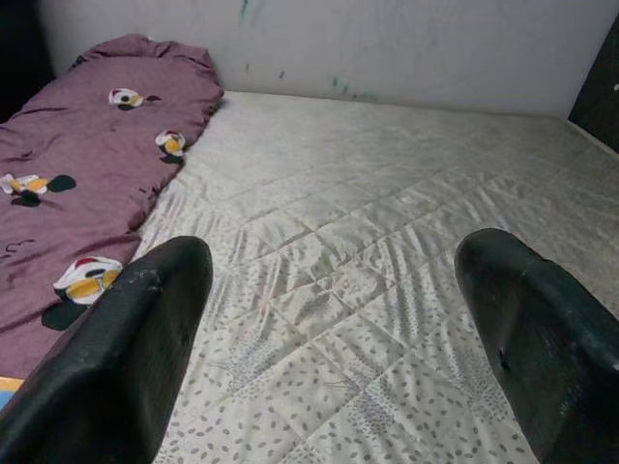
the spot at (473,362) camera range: 20 inches
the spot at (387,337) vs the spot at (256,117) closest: the spot at (387,337)
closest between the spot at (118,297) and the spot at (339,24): the spot at (118,297)
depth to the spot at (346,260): 26 inches
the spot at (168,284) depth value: 3 inches
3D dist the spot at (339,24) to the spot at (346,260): 34 inches
